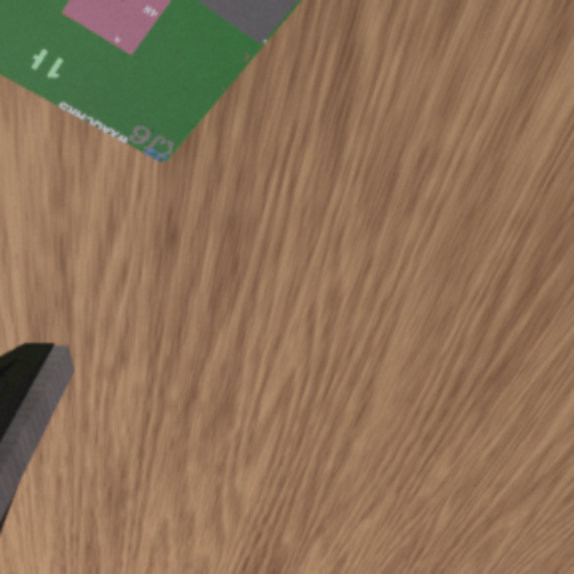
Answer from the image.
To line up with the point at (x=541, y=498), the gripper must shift right.
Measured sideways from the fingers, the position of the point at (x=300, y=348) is 2.2 centimeters to the left.
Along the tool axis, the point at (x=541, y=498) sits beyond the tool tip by 18.4 centimeters.
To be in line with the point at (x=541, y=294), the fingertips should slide 6.1 centimeters to the right.
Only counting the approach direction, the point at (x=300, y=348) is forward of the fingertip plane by 14.2 centimeters.
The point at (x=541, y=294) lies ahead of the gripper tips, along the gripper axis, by 14.3 centimeters.
